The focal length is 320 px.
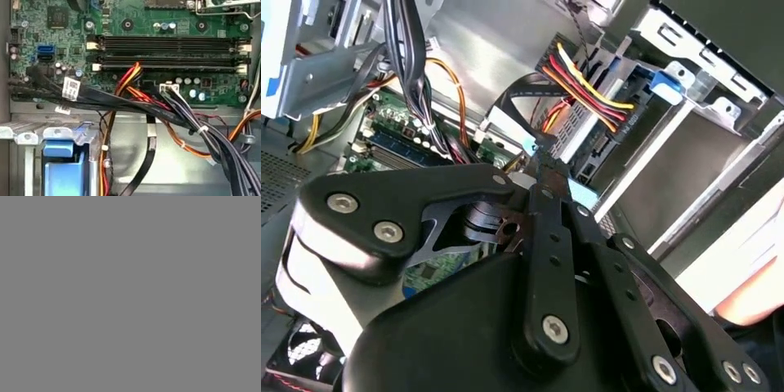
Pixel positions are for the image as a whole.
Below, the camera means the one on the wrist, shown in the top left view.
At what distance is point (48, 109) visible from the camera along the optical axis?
33.3 centimetres

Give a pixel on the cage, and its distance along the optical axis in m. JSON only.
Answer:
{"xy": [18, 136], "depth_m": 0.183}

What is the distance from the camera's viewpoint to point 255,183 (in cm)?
24.8

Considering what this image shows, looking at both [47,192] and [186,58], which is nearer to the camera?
[47,192]

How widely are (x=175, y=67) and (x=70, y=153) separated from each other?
165 mm

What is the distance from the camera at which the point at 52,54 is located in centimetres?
31.9

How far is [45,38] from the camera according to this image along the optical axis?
0.32 meters

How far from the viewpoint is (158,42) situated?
321 mm

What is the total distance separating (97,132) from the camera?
0.835 feet

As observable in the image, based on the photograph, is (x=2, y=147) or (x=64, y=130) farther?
(x=2, y=147)

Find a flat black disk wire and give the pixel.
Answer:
(150, 149)

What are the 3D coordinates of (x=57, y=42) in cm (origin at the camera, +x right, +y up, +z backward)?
(-7.5, 5.7, -32.4)

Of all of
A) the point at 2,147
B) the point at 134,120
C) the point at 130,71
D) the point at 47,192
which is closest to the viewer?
the point at 47,192

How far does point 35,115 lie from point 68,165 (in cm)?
16.2

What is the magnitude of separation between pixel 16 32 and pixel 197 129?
0.20 metres

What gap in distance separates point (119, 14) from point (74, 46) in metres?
0.06

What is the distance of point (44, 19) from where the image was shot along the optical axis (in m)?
0.32

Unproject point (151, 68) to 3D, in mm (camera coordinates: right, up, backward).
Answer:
(20, 29, -317)

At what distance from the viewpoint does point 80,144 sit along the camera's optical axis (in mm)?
190
